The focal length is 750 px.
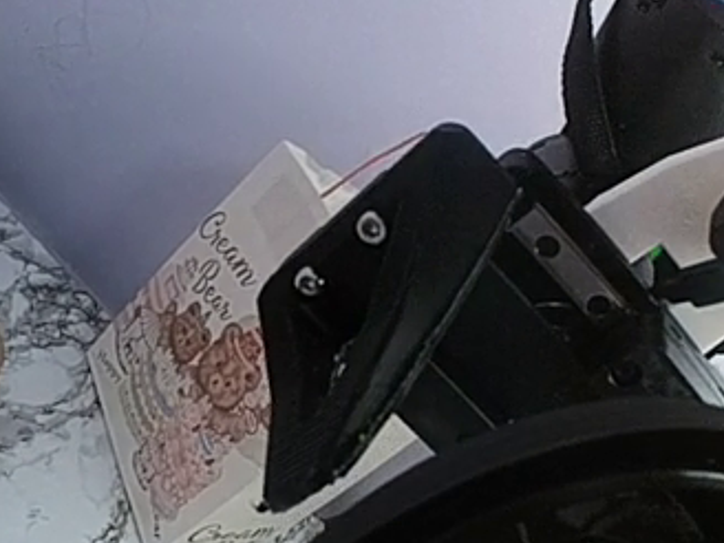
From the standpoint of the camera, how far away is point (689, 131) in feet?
0.690

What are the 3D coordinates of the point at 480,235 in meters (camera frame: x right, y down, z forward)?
(0.022, -0.007, 0.141)

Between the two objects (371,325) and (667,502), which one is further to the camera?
(371,325)

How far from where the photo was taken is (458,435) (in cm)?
18.6

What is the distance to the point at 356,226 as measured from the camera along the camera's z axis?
0.162 m

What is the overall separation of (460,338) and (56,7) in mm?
693

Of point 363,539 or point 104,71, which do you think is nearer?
point 363,539

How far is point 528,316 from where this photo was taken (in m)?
0.181

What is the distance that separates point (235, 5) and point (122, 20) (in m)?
0.122

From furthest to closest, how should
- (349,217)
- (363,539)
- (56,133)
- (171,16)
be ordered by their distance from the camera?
(56,133) → (171,16) → (349,217) → (363,539)

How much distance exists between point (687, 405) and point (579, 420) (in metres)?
0.013

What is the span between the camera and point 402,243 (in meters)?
0.138

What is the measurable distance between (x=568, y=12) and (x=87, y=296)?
1.745 feet

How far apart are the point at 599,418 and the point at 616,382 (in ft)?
0.328

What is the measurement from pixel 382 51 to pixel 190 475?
0.409m

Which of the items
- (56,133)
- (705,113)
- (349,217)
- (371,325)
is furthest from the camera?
(56,133)

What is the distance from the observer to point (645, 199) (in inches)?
6.87

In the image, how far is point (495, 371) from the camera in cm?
18.2

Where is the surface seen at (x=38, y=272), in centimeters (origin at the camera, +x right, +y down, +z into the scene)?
(-30.8, 0.0, 66.6)

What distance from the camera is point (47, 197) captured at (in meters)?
0.764

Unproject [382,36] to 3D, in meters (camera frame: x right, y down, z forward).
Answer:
(0.022, -0.216, 0.667)

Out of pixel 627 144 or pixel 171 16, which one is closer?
pixel 627 144

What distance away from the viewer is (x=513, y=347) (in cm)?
18.1
